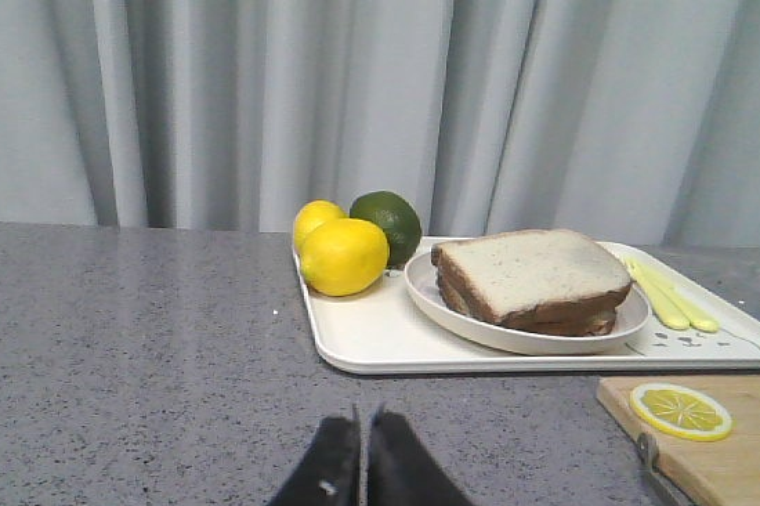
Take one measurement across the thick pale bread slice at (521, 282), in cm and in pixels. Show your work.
True size ≈ 14.8 cm
Opposite edges: (438, 282), (630, 282)
Size in pixels = 630 - 438 = 192 px
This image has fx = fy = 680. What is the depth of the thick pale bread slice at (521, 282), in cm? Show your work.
Distance = focal length × true size / size in pixels = 680 × 14.8 / 192 = 52.4 cm
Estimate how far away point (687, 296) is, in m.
0.642
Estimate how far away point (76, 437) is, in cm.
37.4
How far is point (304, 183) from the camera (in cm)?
70.9
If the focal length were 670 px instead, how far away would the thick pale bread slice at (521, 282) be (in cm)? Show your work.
Distance = focal length × true size / size in pixels = 670 × 14.8 / 192 = 51.6 cm
